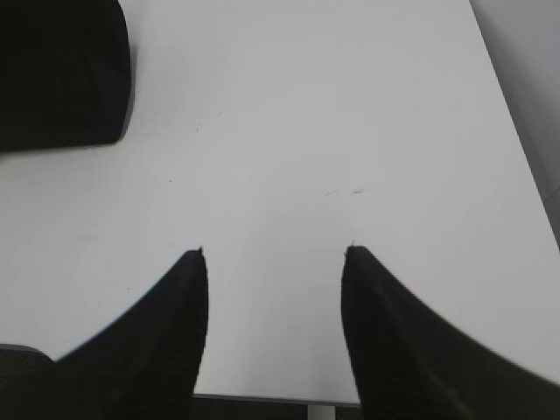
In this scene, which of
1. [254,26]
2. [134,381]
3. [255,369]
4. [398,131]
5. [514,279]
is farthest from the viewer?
[254,26]

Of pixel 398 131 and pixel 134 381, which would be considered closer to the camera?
pixel 134 381

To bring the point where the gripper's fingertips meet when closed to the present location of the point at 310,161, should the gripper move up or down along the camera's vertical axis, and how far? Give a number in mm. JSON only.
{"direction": "up", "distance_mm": 57}

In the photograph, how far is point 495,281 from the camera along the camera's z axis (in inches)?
13.87

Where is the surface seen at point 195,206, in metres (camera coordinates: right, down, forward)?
(-0.076, 0.010, 0.377)

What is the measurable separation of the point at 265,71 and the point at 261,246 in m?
0.21

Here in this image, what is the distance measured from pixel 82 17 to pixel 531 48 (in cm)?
47.0

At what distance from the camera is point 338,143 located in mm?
425

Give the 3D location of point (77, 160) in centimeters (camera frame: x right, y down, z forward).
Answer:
(-18.9, -3.1, 40.0)

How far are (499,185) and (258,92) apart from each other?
0.26m

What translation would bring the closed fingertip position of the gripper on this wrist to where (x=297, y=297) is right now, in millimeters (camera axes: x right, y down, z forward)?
(13, 56, 215)

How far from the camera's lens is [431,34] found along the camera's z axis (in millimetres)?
526

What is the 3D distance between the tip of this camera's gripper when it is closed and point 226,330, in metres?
0.22

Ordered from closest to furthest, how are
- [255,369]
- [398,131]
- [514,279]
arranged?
[255,369], [514,279], [398,131]

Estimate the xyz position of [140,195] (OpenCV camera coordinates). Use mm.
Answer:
(-125, 1, 380)

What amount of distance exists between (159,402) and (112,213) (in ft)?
1.06

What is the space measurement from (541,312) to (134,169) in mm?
363

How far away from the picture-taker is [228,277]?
342mm

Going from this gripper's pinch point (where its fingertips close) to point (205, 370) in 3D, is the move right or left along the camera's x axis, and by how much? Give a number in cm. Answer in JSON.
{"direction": "left", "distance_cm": 5.3}

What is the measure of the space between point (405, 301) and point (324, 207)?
0.29 meters

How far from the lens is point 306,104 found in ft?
1.48

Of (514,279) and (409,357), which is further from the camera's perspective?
(514,279)

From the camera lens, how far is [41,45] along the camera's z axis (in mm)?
324

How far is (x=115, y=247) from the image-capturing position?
352mm

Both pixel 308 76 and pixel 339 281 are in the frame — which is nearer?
pixel 339 281

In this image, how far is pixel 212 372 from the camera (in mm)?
304

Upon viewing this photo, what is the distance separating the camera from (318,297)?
337 mm
